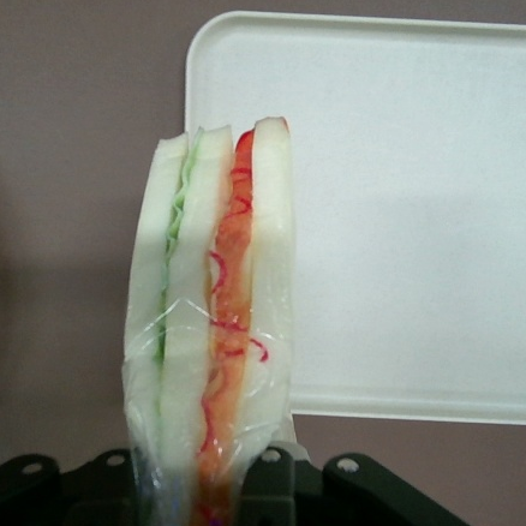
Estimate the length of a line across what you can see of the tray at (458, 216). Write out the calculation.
Real size ≈ 27.4 cm
Opposite edges: (409, 418), (429, 22)
Apparent size = √((429 − 409)² + (418 − 22)²) = 397 px
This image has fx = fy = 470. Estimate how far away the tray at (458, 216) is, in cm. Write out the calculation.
Depth = focal length × real size ÷ apparent size = 470 × 27.4 ÷ 397 = 32.4 cm
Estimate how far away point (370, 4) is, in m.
0.30
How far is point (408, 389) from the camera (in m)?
0.34
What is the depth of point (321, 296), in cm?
33.1
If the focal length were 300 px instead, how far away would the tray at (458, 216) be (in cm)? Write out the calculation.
Depth = focal length × real size ÷ apparent size = 300 × 27.4 ÷ 397 = 20.7 cm
